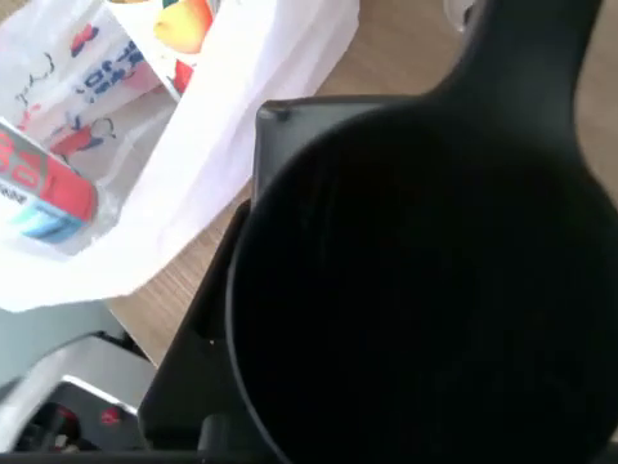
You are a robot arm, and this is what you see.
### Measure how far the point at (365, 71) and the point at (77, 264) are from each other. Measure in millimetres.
243 millimetres

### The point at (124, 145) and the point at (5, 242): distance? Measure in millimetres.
122 millimetres

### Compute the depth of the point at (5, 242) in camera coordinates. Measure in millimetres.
263 millimetres

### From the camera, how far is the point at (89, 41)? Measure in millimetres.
330 millimetres

